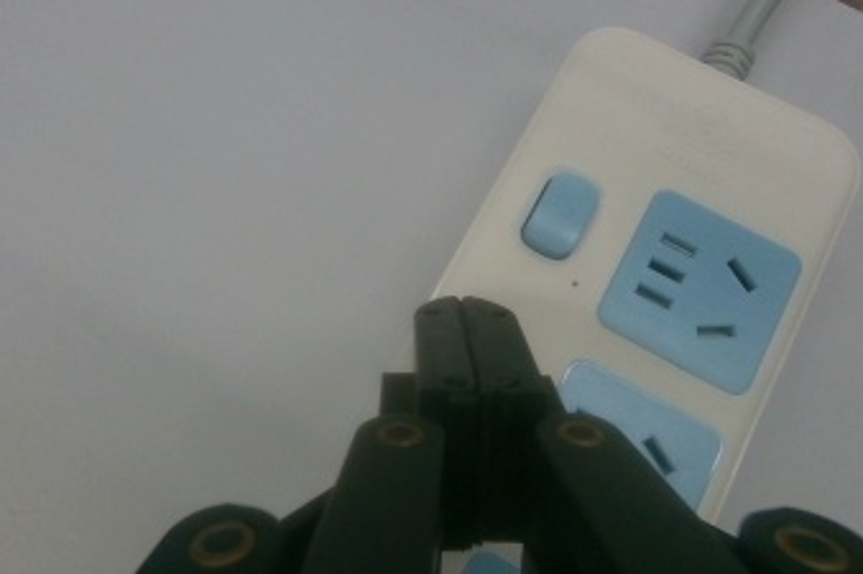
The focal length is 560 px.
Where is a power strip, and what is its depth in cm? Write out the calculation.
Location: (652, 233)
Opposite edges: (496, 186), (793, 335)
Size in the image = √((793 - 496)² + (335 - 186)²) = 332 px
Actual size ≈ 7.0 cm
Distance from the camera = focal length · actual size / size in the image = 560 · 7.0 / 332 = 11.8 cm
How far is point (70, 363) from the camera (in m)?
0.143
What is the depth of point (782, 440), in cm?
14.0
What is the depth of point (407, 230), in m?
0.150
